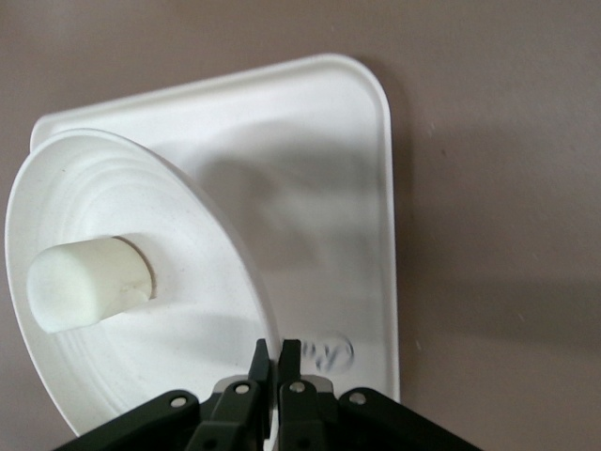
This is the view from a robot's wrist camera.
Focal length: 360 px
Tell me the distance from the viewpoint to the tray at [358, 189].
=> Looks like 7.8 in.
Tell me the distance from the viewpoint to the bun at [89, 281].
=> Looks like 6.6 in.
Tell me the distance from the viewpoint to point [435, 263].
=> Looks like 7.6 in.
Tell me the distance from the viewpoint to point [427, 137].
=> Looks like 7.1 in.
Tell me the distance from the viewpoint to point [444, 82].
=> Looks like 6.8 in.
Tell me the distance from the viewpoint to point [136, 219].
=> Looks like 7.2 in.
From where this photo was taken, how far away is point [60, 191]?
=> Depth: 7.2 in.
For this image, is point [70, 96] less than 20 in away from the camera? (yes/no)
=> Yes
